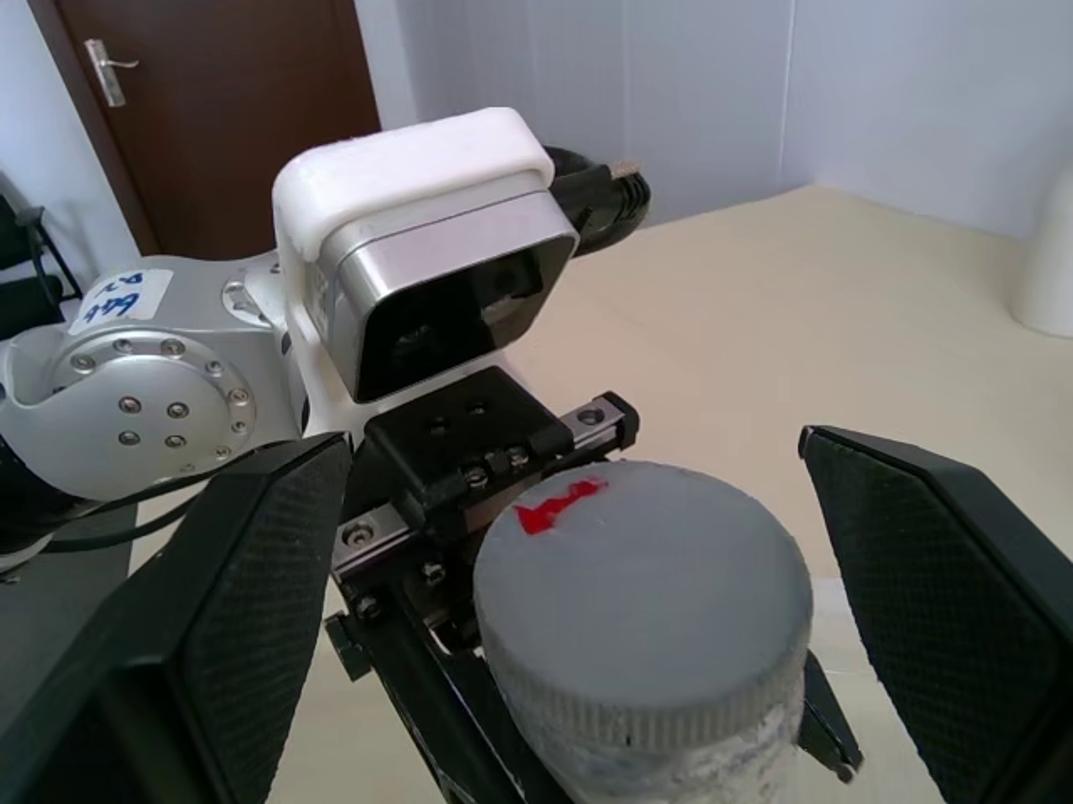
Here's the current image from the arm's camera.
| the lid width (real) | 4.4 centimetres |
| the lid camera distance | 8.4 centimetres |
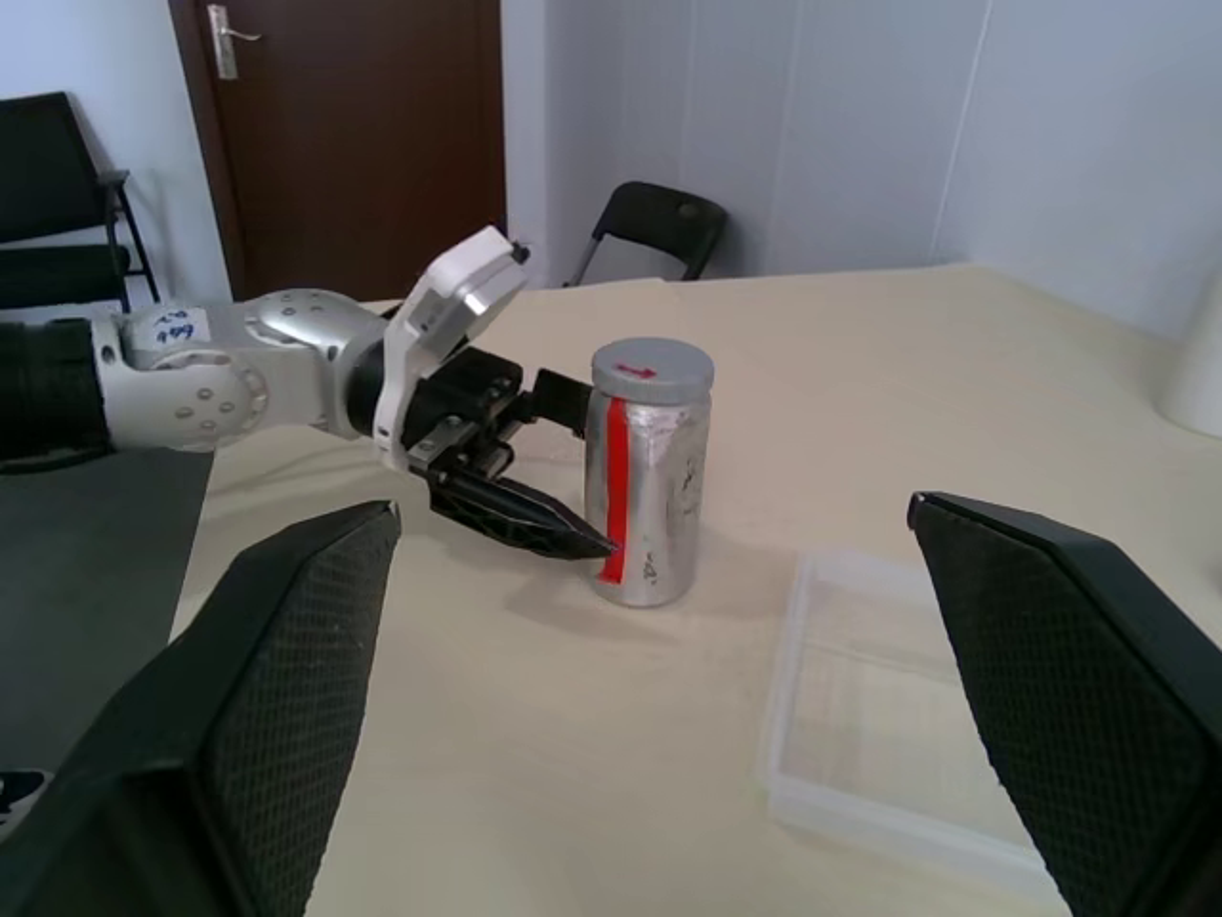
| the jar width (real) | 5.0 centimetres |
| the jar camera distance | 30.1 centimetres |
